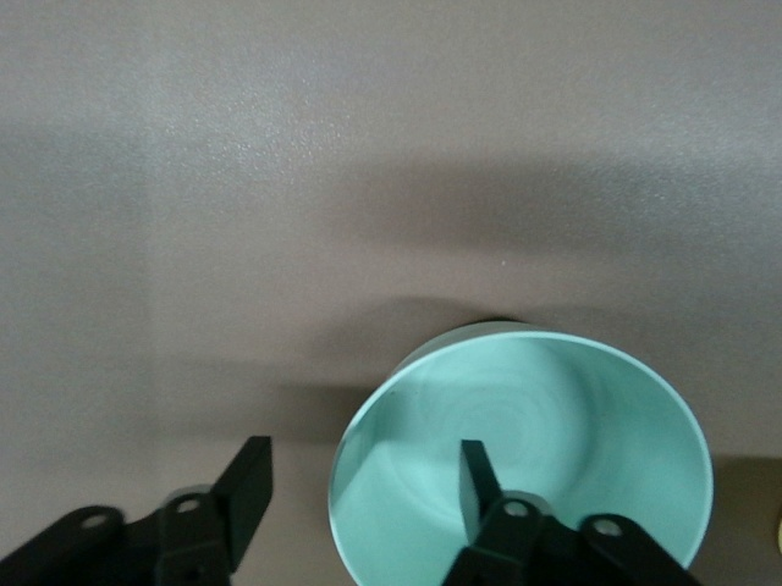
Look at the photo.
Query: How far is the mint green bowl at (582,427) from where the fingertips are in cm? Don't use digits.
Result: nine centimetres
